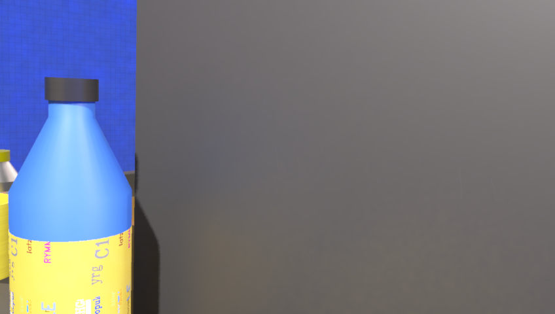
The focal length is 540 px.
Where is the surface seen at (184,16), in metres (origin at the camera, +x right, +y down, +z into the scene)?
(-0.060, -0.091, 0.350)

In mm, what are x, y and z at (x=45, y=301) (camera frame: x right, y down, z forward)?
(-128, 80, 300)

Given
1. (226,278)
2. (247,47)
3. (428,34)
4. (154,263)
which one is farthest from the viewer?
(154,263)

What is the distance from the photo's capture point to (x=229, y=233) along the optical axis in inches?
13.41

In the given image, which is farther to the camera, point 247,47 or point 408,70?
point 247,47

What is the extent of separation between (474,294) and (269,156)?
0.132m

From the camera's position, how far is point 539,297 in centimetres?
23.4

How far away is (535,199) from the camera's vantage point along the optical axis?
9.16 inches

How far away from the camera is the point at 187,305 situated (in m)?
0.369

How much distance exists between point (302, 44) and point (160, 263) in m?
0.187

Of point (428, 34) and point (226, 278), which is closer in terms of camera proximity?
point (428, 34)

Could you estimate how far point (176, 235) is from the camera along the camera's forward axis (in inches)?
14.57

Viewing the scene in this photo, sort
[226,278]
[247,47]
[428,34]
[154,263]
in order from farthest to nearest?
[154,263] > [226,278] > [247,47] > [428,34]

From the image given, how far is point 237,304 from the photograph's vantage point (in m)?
0.341

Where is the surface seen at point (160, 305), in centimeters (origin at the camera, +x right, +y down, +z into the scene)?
(-8.3, 10.6, 38.6)

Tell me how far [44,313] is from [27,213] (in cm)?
5.7

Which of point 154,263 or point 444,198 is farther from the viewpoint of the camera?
point 154,263

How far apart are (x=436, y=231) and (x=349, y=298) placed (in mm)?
64

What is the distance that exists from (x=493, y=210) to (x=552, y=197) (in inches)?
0.99

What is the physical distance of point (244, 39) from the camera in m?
0.322

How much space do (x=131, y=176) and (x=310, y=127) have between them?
276 millimetres

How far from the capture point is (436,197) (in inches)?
10.18

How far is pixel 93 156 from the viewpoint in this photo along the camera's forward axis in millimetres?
311
